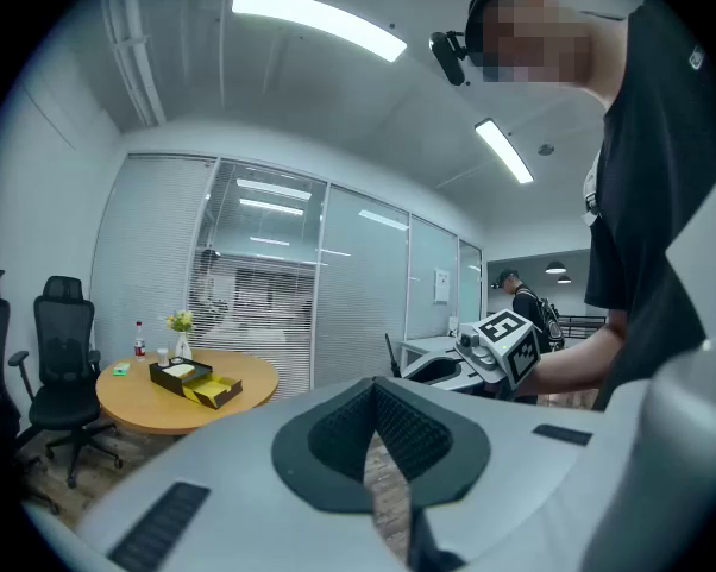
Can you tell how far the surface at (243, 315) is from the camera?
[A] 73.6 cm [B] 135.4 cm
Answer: B
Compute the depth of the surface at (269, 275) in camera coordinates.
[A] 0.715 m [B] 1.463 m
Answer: B
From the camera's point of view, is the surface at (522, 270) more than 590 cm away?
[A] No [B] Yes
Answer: A
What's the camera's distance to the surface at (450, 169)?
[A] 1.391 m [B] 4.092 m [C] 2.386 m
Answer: C
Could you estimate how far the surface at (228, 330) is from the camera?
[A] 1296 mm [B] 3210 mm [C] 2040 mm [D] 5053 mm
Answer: A
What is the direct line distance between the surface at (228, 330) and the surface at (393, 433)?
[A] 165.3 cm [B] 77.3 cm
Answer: A
